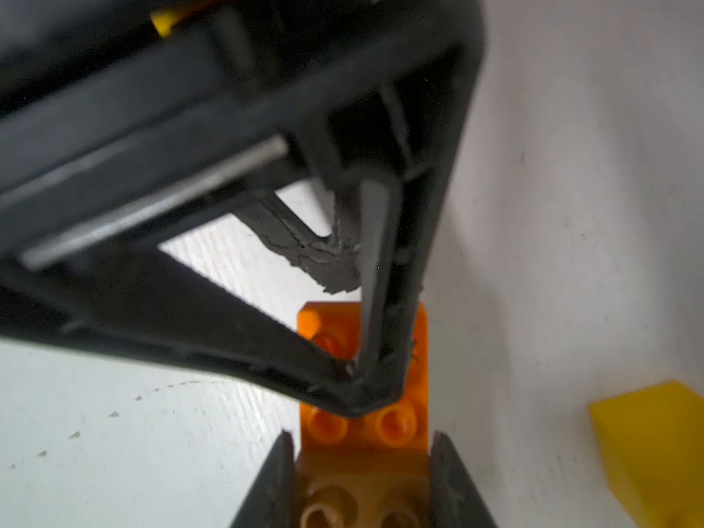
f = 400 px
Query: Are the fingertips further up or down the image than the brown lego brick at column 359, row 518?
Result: In the image, the fingertips appear further up.
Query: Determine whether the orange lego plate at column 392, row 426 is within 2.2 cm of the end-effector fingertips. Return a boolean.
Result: True
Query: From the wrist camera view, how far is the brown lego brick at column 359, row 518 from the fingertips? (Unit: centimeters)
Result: About 1.2 cm straight-line.
